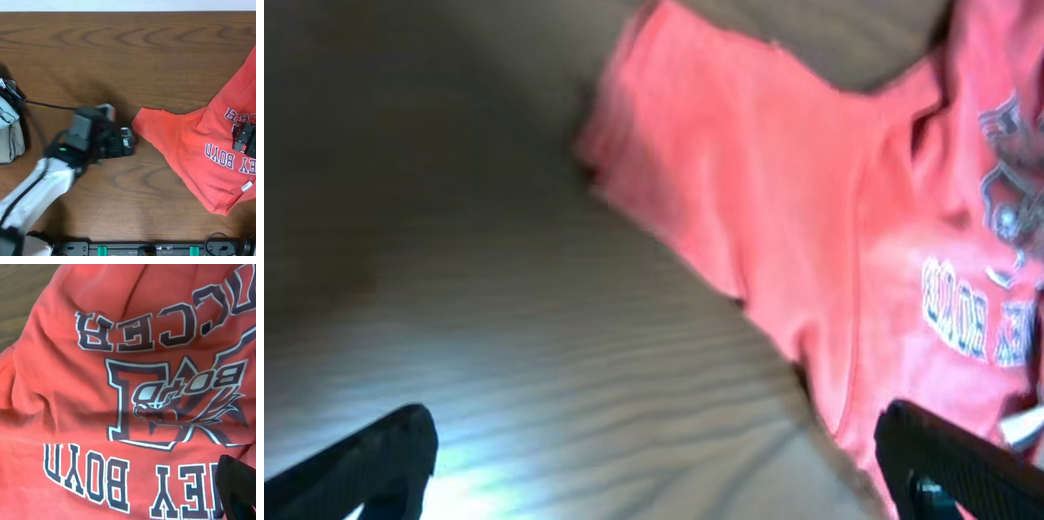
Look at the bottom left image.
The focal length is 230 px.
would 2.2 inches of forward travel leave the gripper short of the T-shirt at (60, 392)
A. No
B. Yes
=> B. Yes
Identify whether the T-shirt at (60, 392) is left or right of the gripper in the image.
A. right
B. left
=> B. left
